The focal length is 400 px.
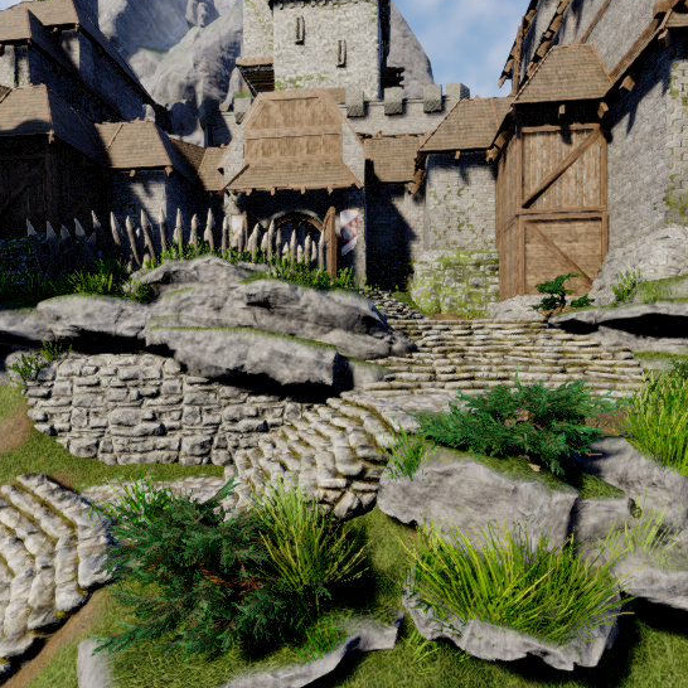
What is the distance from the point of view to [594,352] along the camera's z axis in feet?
35.5

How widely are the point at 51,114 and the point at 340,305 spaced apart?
15.8m

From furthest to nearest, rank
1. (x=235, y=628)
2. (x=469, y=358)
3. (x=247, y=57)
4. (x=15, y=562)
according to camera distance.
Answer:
(x=247, y=57) → (x=469, y=358) → (x=15, y=562) → (x=235, y=628)

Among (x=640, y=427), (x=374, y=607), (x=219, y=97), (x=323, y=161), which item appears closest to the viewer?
(x=374, y=607)

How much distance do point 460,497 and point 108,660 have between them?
12.7 ft

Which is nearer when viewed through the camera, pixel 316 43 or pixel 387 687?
pixel 387 687

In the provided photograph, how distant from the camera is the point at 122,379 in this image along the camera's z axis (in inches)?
399

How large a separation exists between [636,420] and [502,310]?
10.1 m

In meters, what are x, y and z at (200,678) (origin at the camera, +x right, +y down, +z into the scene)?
(-1.29, 3.02, 3.51)

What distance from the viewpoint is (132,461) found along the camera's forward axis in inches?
392

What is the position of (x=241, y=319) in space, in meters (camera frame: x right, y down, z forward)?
(-2.66, -0.61, 10.60)

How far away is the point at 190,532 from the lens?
4217mm

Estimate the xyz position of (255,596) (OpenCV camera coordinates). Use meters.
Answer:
(-0.86, 2.47, 3.82)

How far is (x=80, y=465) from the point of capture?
980 centimetres

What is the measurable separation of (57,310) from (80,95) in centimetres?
1918

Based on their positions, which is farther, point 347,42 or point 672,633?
point 347,42

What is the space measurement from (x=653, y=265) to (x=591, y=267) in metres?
3.40

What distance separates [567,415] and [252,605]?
3827mm

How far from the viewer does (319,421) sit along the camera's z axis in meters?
9.01

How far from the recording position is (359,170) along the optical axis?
59.8ft

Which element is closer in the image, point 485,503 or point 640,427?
point 485,503

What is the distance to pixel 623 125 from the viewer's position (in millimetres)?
13518

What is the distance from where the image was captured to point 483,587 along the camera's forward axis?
3.28 meters
